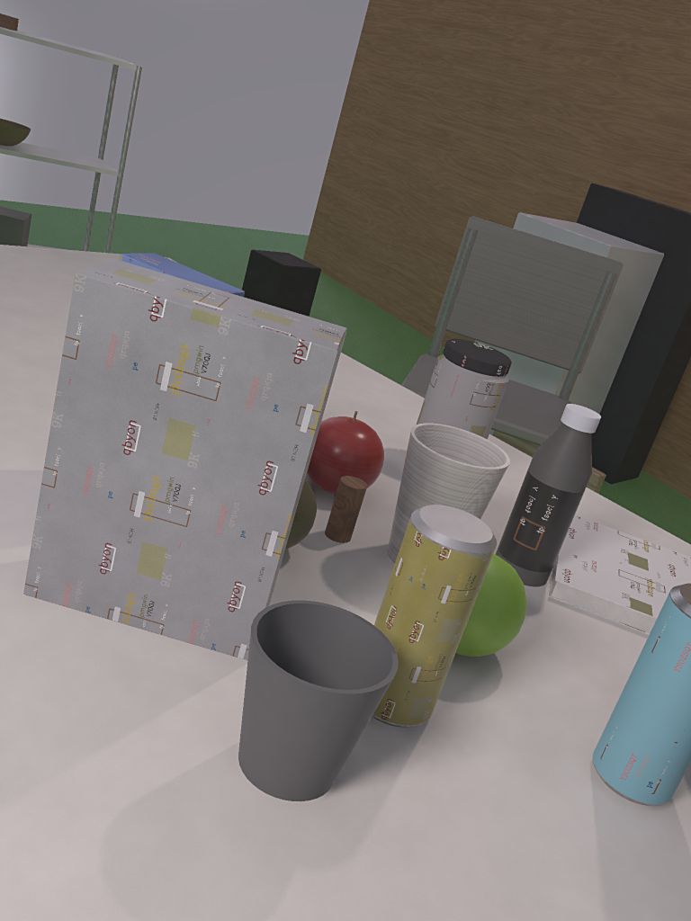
Operator: If I'm looking through this camera, how far away is the can at [430, 606]? A rough figure will do. Spell it out.
Robot: Fifty-three centimetres
Operator: How far is the cup at [445, 475] from me, looking through this camera? A rough figure will do. Spell it out.
Robot: Seventy-one centimetres
Operator: In this picture, how far from the camera is the point at [16, 658]? A rough figure will do. Spell it out.
Robot: Fifty-three centimetres
